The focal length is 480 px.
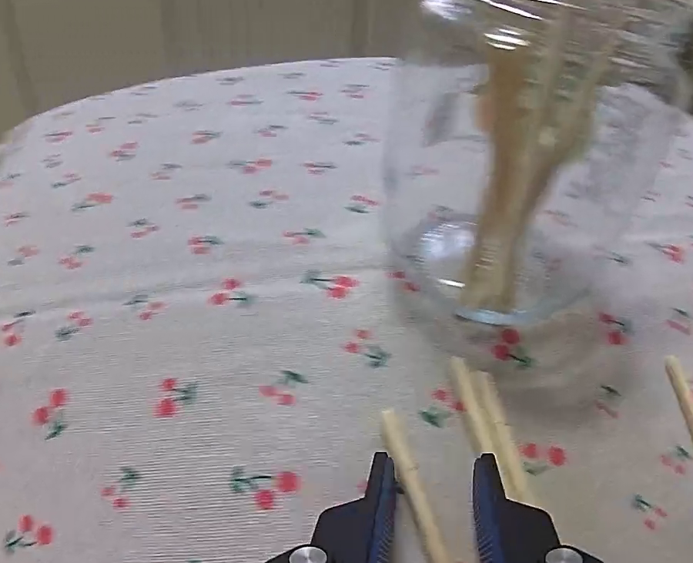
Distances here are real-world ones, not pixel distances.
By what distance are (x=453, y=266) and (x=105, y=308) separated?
5.14 inches

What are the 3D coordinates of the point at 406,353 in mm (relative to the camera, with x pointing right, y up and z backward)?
(20, -24, -155)

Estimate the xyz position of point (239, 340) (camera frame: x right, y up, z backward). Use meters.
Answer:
(-0.037, -0.019, -0.158)

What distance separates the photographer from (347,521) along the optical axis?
89mm

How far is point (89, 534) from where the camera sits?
11.0cm

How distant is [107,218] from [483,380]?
6.99 inches

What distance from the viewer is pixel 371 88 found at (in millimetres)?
284

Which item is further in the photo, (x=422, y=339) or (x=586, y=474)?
(x=422, y=339)

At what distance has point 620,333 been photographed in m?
0.161

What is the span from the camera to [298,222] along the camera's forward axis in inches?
7.81

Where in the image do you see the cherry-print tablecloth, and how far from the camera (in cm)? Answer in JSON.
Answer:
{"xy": [122, 279], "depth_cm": 17.6}

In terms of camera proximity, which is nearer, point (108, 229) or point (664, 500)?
point (664, 500)

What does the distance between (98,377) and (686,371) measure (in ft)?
0.717

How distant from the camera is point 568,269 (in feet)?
0.590

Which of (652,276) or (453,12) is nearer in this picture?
(453,12)

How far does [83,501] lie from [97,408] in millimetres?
31

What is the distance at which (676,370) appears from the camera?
14.8 centimetres

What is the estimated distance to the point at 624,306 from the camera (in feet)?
0.558
